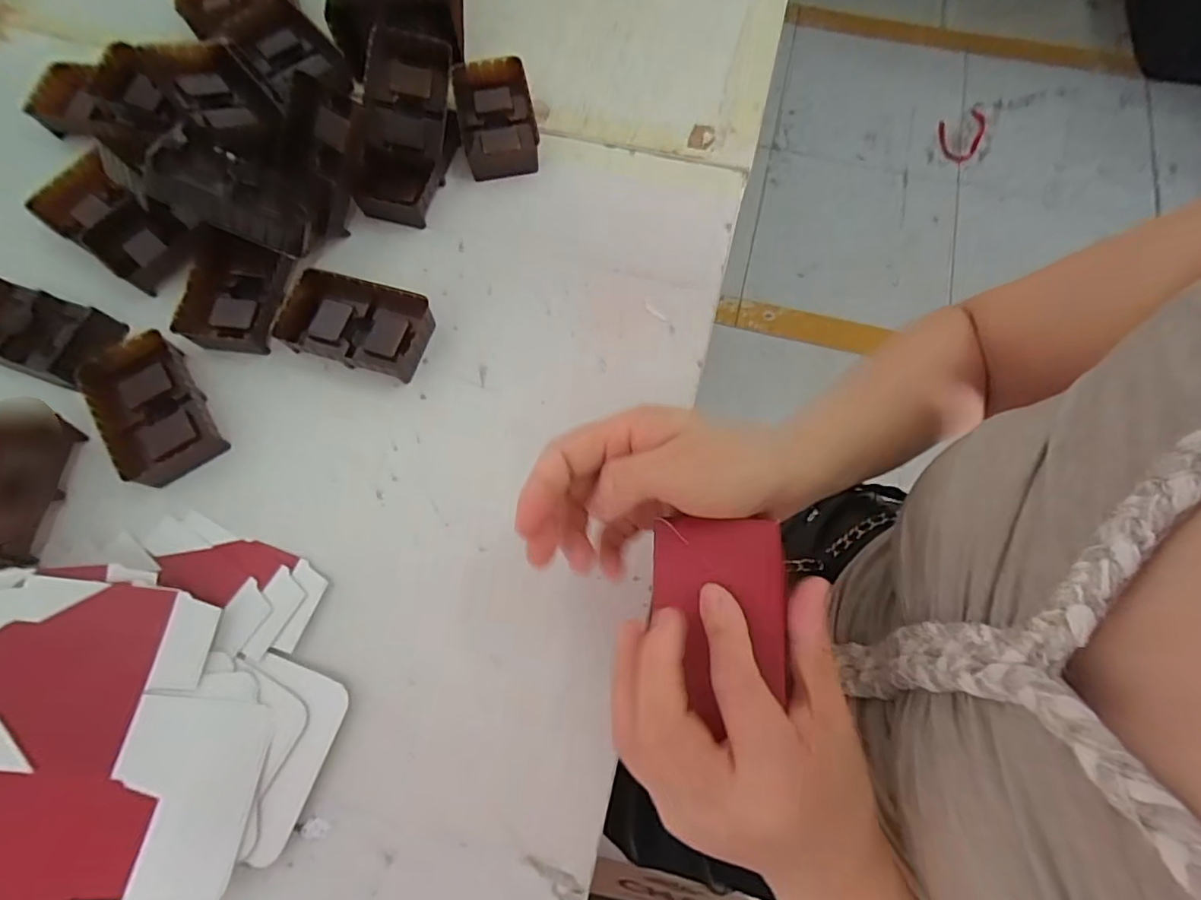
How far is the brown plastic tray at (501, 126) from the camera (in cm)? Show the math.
Edge pixels: (486, 59), (505, 178)
True size ≈ 9.6 cm
Size in the image = √((505 - 486)² + (178 - 59)²) = 121 px
Focal length ≈ 550 px
Depth = focal length · true size / size in the image = 550 · 9.6 / 121 = 43.6 cm
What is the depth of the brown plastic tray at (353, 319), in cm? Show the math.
Edge pixels: (285, 300), (428, 342)
True size ≈ 10.4 cm
Size in the image = √((428 - 285)² + (342 - 300)²) = 149 px
Depth = focal length · true size / size in the image = 550 · 10.4 / 149 = 38.4 cm
